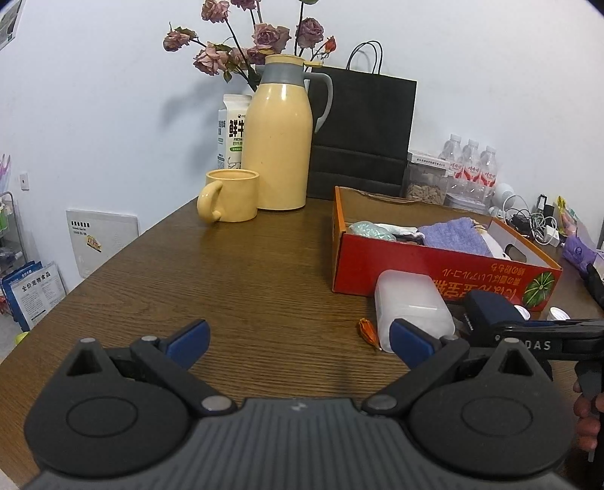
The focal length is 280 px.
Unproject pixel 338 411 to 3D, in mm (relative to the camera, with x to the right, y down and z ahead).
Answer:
(9, 36, 56)

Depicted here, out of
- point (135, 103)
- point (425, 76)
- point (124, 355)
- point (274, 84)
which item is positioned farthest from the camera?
point (135, 103)

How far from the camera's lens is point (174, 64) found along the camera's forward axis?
648 mm

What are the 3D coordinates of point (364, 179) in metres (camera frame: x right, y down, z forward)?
(0.154, -0.173, 0.642)

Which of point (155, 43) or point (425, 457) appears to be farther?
point (155, 43)

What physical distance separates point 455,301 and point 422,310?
11.2 centimetres

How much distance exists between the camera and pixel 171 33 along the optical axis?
1.490 feet

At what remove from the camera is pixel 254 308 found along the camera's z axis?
0.884 ft

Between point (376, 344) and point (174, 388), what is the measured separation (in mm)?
200

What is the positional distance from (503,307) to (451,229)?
17.1 cm

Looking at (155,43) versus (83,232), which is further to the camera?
(83,232)

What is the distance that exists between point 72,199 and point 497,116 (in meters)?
1.56

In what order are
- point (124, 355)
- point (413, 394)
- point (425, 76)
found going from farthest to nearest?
point (425, 76) → point (124, 355) → point (413, 394)

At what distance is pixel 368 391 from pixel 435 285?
155mm

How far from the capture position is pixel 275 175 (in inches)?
20.18

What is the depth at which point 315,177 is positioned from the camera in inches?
25.85

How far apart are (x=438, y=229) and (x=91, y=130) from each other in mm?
1106

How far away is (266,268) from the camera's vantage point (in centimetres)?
34.1

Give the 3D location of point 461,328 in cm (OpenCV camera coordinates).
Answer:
(16.9, 8.0, 25.3)

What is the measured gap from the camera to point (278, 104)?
46.6 centimetres

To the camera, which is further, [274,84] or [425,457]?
[274,84]

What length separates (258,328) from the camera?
24.5 cm

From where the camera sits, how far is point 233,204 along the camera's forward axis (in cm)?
45.7
